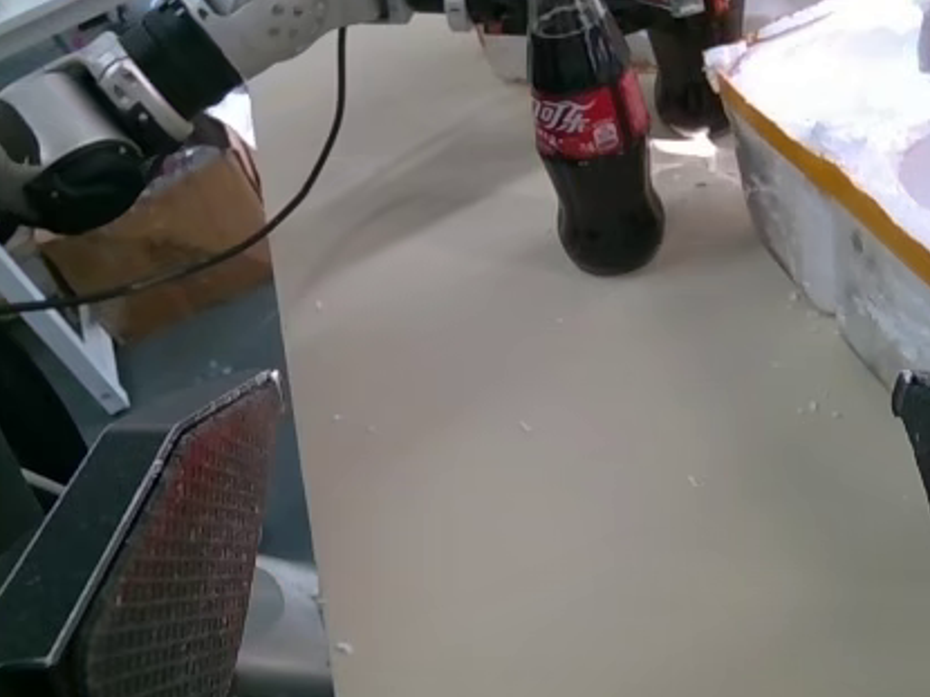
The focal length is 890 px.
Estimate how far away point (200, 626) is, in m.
0.076
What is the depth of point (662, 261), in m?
0.470
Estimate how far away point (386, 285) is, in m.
0.517
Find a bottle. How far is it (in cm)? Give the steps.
Pixel: (590, 110)
Endpoints: (533, 100), (637, 83)
Span in pixels = √((637 − 533)² + (100 − 83)²) = 105 px
Real span ≈ 5.0 cm
Depth = focal length × real span ÷ span in pixels = 890 × 5.0 ÷ 105 = 42.4 cm
